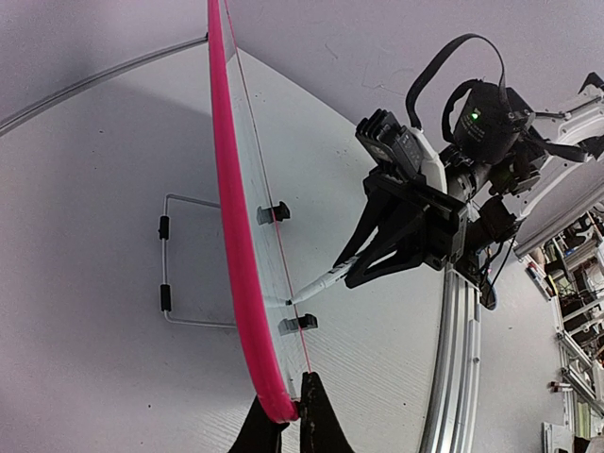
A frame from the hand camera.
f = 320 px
Measure how far the point at (64,45) and the point at (26,185) are from each other.
a) 13.0 centimetres b) 24.0 centimetres

b

Does the point at (26,185) lie beyond 14 centimetres of the camera?
a) Yes b) No

a

What distance is the point at (206,247) from the camera at?
a) 24.2 centimetres b) 36.9 centimetres

b

The point at (540,285) from the point at (206,247), distance?
a) 25.1 centimetres b) 94.2 centimetres c) 12.9 centimetres d) 48.6 centimetres

b

depth of the point at (64,45) relative to the point at (452,260), how much more
a) 9.3 centimetres b) 17.5 centimetres

a

Is it the point at (290,248) or the point at (174,33) that's closer to the camera?
a) the point at (174,33) b) the point at (290,248)

b

What is the distance between the camera and the point at (540,285)?
a) 224.0 centimetres b) 75.6 centimetres c) 130.2 centimetres

b

